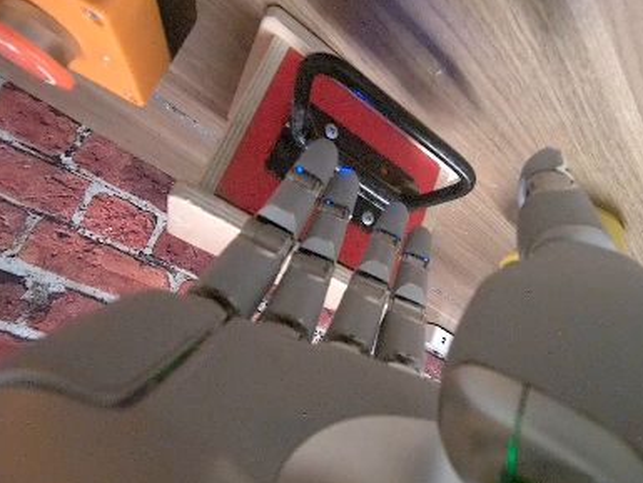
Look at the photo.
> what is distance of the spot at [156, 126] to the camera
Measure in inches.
18.4 inches.
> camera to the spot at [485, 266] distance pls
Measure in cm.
39.6 centimetres.
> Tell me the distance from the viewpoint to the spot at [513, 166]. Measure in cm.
22.4 centimetres.
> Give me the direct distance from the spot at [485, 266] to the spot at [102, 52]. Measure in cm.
36.4 centimetres.
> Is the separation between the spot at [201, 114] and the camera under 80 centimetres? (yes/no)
Yes.
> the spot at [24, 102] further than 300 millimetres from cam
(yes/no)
Yes.
